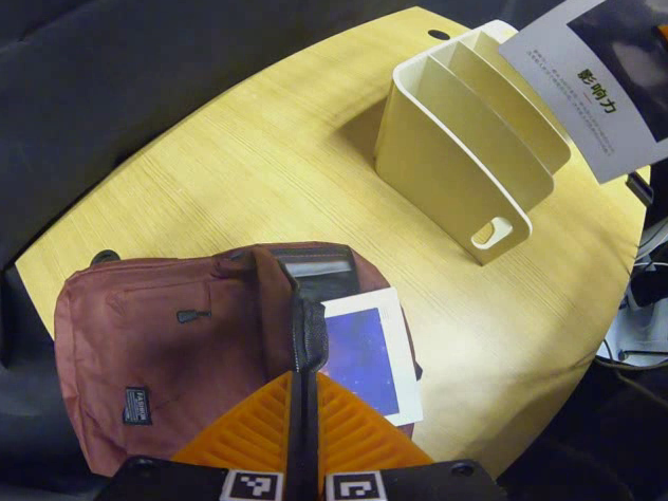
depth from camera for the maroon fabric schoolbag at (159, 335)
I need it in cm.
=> 33.6 centimeters
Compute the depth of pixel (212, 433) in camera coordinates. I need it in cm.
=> 8.8 centimeters
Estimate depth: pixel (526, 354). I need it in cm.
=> 44.0 centimeters
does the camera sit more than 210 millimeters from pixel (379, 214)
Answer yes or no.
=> yes
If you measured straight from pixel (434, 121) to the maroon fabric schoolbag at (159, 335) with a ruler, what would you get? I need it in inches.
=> 16.1 inches
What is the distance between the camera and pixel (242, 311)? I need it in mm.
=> 360 millimeters
